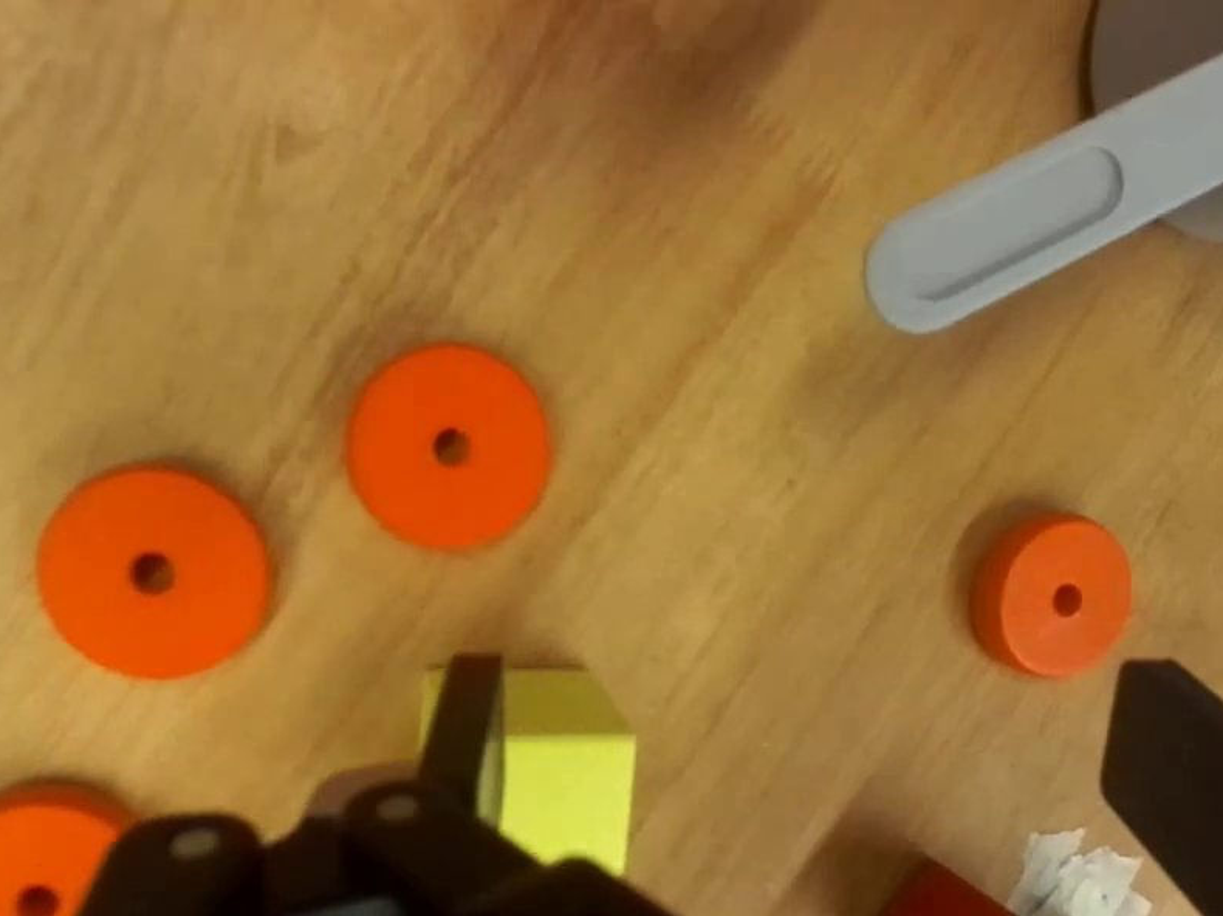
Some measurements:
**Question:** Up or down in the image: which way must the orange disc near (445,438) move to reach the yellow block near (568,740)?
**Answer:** down

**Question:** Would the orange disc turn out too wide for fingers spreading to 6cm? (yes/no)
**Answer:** no

